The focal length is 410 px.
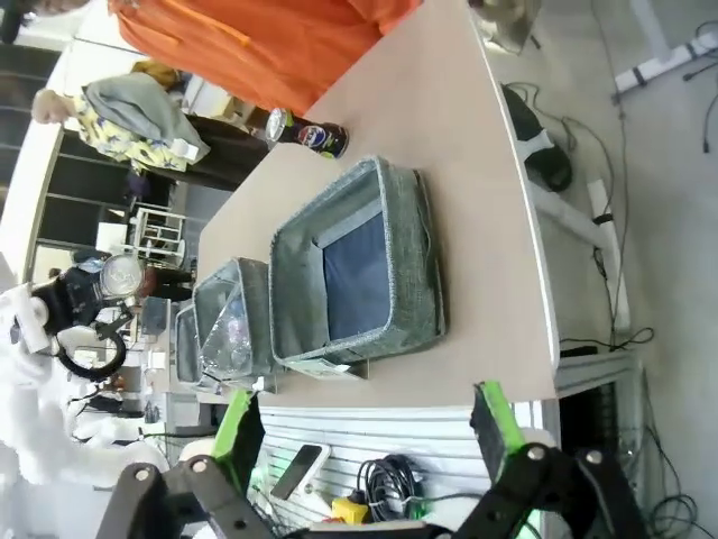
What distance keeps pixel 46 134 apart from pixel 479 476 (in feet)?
20.759

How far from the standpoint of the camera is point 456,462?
580 millimetres

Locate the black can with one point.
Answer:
(309, 135)

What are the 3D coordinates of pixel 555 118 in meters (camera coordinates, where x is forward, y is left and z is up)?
(1.231, -0.686, 0.565)

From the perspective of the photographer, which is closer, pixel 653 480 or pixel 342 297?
pixel 342 297

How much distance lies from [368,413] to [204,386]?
49.4 centimetres

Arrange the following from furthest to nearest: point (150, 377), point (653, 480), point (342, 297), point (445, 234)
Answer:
point (150, 377), point (653, 480), point (342, 297), point (445, 234)

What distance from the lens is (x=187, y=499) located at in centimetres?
8.8

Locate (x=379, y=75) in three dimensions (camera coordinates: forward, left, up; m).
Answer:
(0.613, -0.032, 0.337)

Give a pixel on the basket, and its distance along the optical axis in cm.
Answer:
(421, 271), 44.3 cm

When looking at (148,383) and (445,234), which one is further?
(148,383)

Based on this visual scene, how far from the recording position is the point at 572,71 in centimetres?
117.1

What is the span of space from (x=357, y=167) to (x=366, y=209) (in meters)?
0.106

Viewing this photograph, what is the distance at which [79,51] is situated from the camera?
343.7 cm

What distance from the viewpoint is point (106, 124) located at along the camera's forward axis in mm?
1440

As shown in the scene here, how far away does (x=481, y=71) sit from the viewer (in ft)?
1.460

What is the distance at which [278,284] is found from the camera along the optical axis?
648 mm

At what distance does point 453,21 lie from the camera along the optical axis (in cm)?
48.7

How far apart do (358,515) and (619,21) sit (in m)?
1.656
